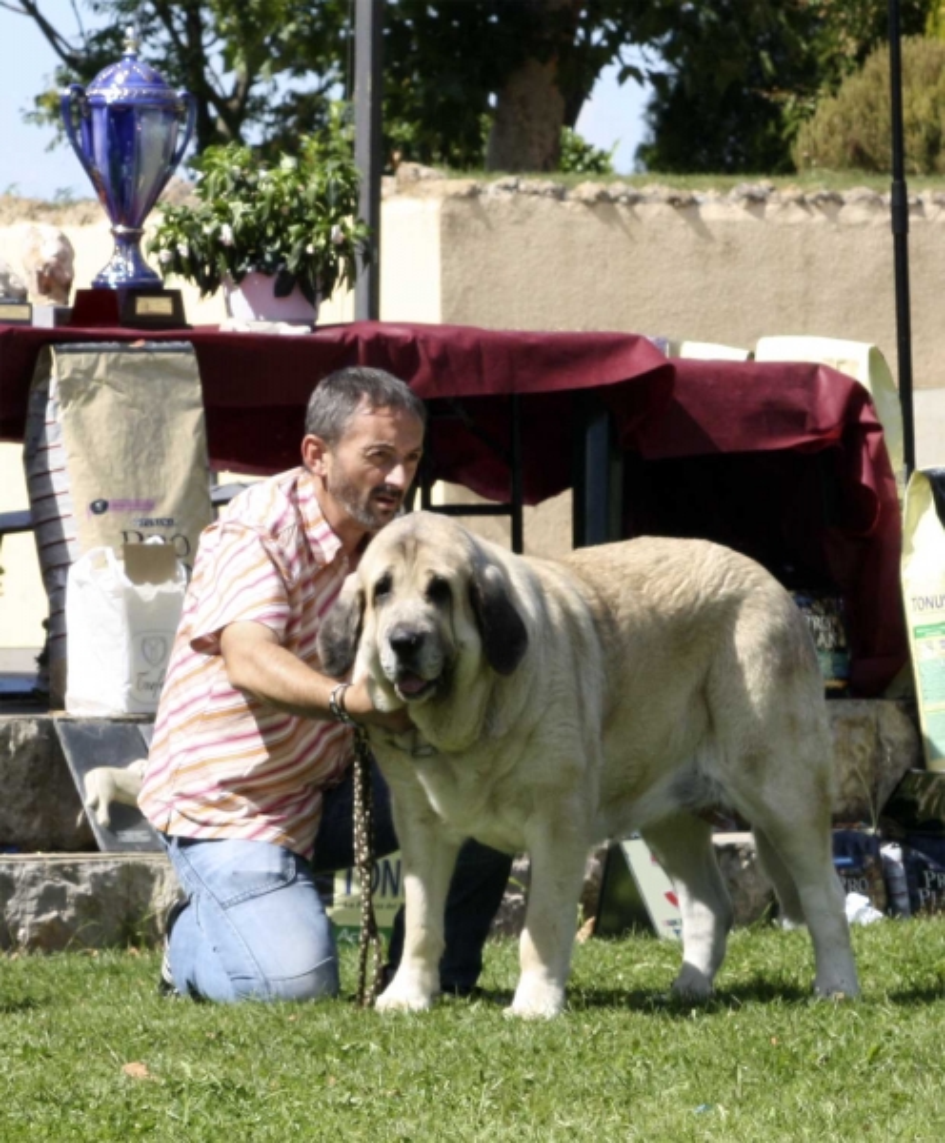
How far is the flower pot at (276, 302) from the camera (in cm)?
1338.3
